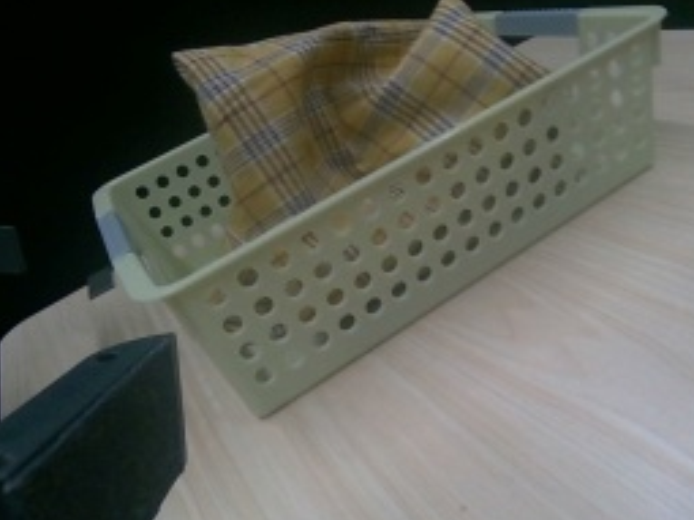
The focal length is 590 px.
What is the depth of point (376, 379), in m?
0.28
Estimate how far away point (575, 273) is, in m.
0.29
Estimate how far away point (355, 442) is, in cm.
24.9
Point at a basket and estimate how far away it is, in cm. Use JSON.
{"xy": [292, 300], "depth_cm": 25.8}
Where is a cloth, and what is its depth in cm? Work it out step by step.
Pixel: (327, 99)
Edges: (215, 145), (510, 49)
Span in the image = √((510 - 215)² + (145 - 49)²) = 310 px
Physical span ≈ 14.5 cm
Distance = focal length · physical span / span in the image = 590 · 14.5 / 310 = 27.6 cm
